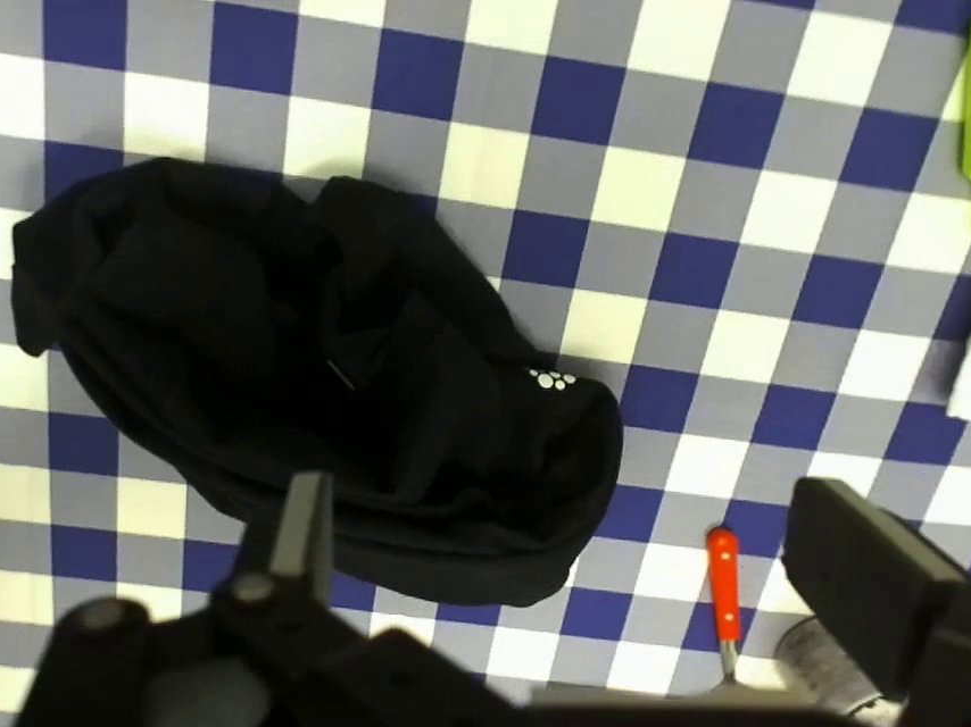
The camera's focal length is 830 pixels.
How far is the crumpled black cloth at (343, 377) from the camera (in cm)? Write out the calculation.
Physical size ~ 31.9 cm
Opposite edges: (98, 178), (571, 562)
Size in the image = sqrt((571 - 98)**2 + (562 - 178)**2) = 609 px
Distance = focal length * physical size / size in the image = 830 * 31.9 / 609 = 43.5 cm
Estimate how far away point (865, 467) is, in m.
0.547
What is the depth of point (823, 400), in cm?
52.9
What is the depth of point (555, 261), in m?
0.492
